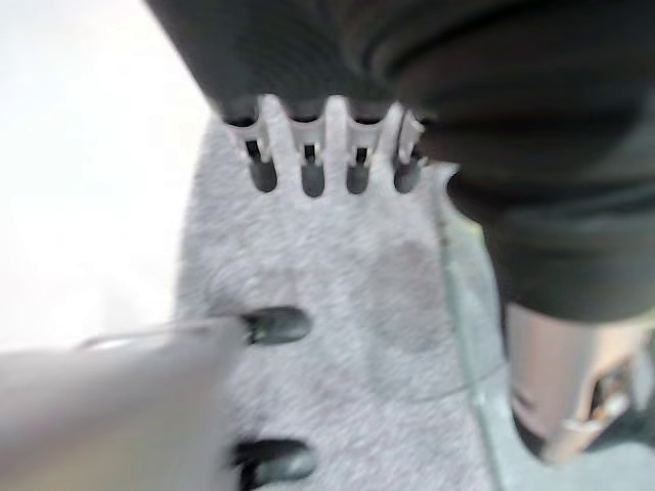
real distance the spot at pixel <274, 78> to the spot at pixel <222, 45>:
1.5 centimetres.
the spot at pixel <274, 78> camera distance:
7.3 centimetres.
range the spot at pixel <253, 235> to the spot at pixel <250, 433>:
37.5 centimetres.
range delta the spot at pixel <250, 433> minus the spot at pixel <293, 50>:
53.8 centimetres.
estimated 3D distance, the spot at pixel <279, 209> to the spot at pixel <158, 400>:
51.8 centimetres.
